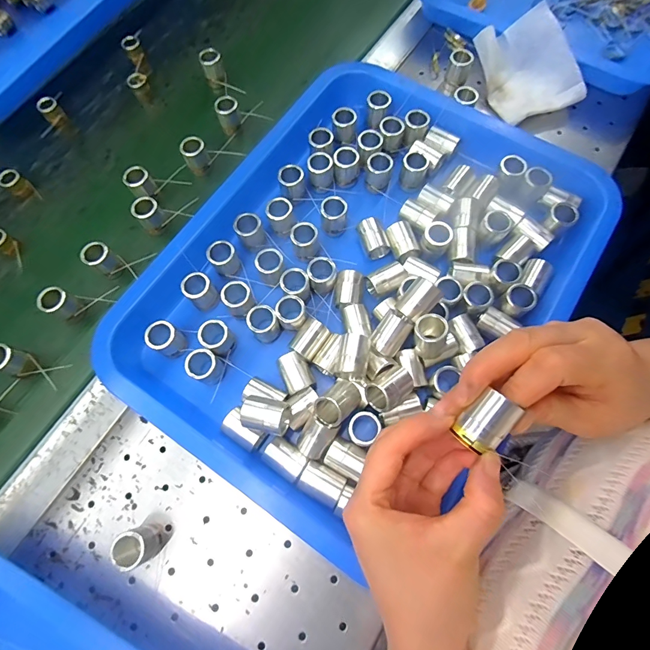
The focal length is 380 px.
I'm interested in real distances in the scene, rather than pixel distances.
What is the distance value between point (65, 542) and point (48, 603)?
4.4 cm

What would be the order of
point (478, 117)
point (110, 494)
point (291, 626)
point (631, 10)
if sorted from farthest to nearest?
point (631, 10), point (478, 117), point (110, 494), point (291, 626)

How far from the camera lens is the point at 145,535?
261 mm

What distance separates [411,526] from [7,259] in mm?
422

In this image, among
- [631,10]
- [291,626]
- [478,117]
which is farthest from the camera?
[631,10]

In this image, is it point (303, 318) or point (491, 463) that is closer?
point (491, 463)

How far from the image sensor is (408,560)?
0.182 metres

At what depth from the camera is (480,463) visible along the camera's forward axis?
18.3 centimetres

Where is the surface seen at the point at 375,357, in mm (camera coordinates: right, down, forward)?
(38, 25, 288)

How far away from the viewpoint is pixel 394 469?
7.91 inches

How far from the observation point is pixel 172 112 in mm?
422

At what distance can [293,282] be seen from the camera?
0.325 metres

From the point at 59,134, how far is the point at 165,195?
0.156 m

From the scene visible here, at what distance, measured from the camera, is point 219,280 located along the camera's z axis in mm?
331

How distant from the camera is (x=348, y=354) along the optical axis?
0.888ft

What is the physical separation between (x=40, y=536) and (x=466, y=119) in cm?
49.0

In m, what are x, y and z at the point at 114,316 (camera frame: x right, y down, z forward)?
(-0.167, -0.006, 0.302)

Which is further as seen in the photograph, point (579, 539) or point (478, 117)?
point (478, 117)

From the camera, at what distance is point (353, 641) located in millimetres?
254

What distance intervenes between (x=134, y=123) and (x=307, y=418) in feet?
1.228

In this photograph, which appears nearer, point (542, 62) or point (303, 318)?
point (303, 318)

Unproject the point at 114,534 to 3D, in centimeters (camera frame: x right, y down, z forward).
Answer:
(-15.2, 15.2, 27.5)

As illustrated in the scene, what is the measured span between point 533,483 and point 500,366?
109mm
